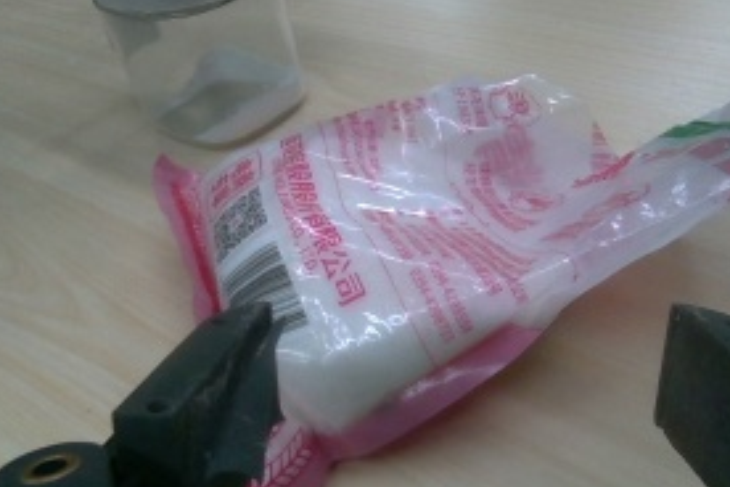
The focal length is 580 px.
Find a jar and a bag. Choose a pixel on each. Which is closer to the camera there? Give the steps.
Jar: at (204, 51), depth ~ 25.7 cm
Bag: at (424, 228), depth ~ 16.9 cm
Comparison: 16.9 < 25.7
Answer: bag
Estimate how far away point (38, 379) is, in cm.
19.6
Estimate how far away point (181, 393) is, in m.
0.069
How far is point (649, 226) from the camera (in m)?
0.148
